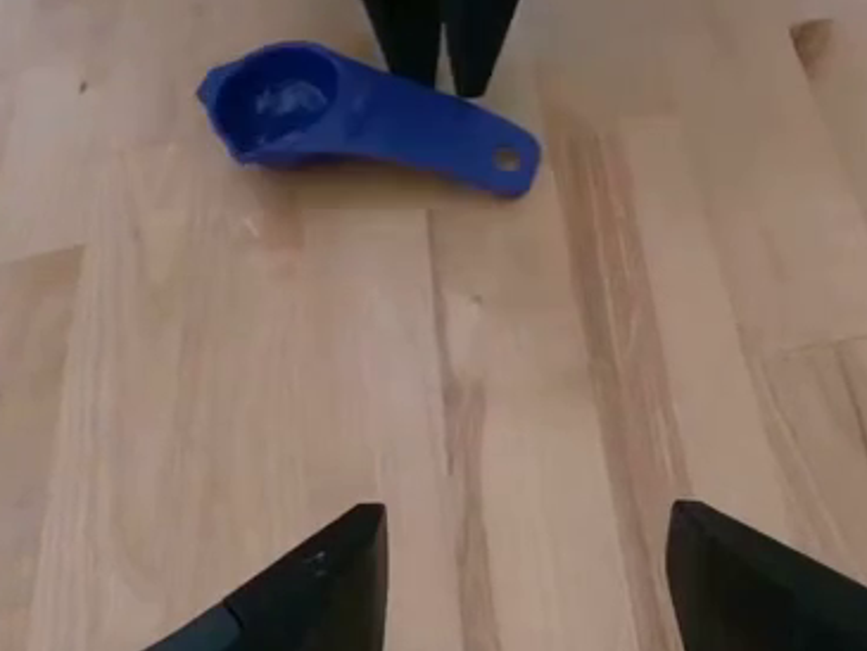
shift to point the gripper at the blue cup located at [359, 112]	left: 45 mm, up: 63 mm
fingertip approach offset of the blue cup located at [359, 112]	190 mm
